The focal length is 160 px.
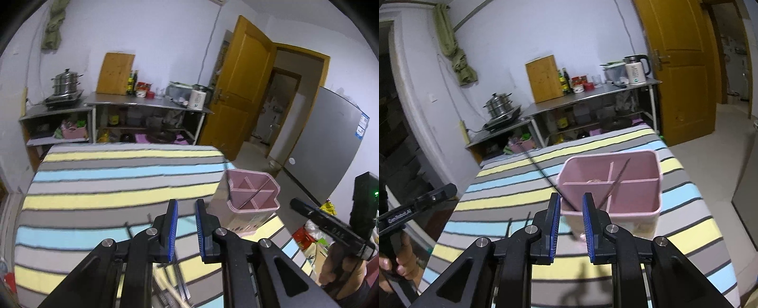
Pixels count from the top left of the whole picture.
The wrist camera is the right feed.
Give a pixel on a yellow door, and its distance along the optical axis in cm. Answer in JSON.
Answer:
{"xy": [676, 60], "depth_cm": 102.3}

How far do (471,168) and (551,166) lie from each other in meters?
1.252

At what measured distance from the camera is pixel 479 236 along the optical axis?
356 millimetres

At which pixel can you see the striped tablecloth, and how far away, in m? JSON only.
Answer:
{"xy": [508, 181], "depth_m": 0.549}

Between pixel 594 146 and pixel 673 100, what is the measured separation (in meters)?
1.193

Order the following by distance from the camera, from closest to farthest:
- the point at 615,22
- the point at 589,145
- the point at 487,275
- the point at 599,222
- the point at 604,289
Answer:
1. the point at 487,275
2. the point at 599,222
3. the point at 604,289
4. the point at 589,145
5. the point at 615,22

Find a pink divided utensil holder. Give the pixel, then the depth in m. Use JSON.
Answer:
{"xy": [634, 199], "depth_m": 0.222}

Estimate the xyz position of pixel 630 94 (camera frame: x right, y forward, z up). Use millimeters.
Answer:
(603, 1411, 574)

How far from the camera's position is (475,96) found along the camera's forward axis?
158.4 centimetres

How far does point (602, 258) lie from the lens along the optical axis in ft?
0.206

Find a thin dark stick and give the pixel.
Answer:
(548, 180)

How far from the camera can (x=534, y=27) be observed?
1240mm

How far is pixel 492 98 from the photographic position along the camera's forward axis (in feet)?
4.340

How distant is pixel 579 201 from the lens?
10.00 inches

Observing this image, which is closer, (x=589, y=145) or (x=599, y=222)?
(x=599, y=222)

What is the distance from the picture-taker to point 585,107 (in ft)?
5.059

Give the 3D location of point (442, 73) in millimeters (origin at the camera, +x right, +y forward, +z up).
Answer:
(-1252, 1090, 813)

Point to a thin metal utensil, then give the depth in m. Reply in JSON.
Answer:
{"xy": [616, 181], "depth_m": 0.219}

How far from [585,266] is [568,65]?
5.333 feet

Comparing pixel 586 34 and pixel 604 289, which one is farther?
pixel 586 34

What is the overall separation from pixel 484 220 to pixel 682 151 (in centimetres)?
171.0

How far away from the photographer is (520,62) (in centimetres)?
143.2
